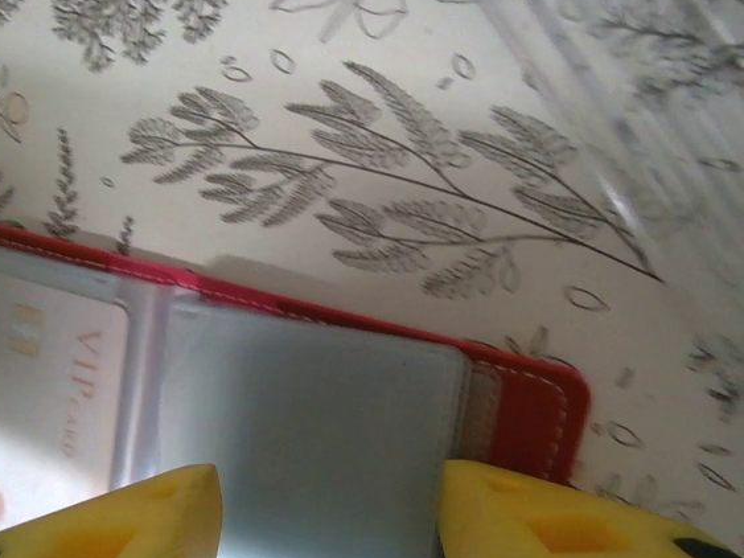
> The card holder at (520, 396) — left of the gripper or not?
no
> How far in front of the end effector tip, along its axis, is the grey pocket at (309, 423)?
0.7 cm
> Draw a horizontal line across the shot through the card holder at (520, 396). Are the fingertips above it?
no
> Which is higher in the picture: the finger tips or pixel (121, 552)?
the finger tips
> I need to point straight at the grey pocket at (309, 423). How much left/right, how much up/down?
left by 0.4 cm / up by 0.8 cm
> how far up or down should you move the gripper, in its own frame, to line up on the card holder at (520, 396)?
up by 1.7 cm
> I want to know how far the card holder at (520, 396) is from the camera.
9.0 cm
